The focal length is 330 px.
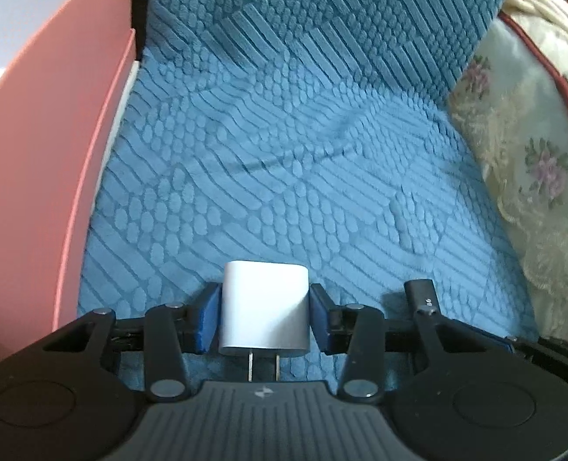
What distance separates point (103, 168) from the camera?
0.200 metres

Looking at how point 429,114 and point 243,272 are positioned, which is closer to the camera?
point 243,272

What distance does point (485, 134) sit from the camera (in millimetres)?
311

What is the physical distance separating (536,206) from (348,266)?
217mm

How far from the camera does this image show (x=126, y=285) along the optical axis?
0.550 ft

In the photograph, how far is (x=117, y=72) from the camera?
20.4 centimetres

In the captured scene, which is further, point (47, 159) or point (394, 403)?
point (47, 159)

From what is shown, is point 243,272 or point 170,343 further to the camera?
point 243,272

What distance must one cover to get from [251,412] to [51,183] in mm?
126

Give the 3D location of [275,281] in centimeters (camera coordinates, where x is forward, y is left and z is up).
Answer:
(14.6, 0.4, -2.3)

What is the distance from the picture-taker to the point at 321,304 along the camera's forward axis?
0.127m

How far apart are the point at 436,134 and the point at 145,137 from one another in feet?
0.991

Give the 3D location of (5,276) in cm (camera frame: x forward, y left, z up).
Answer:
(7.9, 9.1, -1.7)

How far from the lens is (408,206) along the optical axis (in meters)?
0.260

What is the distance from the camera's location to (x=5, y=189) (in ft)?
0.259

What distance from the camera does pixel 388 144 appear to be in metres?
0.298

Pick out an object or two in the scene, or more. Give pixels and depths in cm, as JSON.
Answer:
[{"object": "blue textured cover", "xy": [309, 168], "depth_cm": 24.9}, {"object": "floral cloth", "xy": [536, 159], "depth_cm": 25.6}]

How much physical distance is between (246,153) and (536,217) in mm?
282
